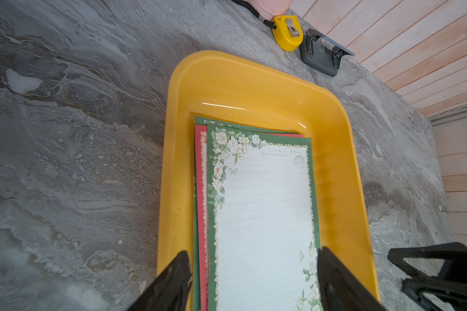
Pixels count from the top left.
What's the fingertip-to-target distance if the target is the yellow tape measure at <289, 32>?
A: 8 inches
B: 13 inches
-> B: 13 inches
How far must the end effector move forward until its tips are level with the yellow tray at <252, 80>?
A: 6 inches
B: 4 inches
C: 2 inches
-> A: 6 inches
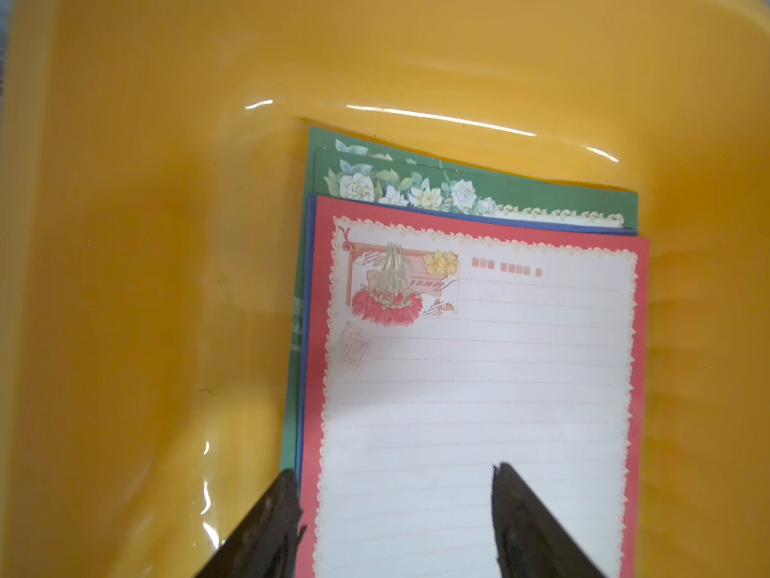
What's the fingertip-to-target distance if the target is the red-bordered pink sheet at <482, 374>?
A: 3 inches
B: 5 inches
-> A: 3 inches
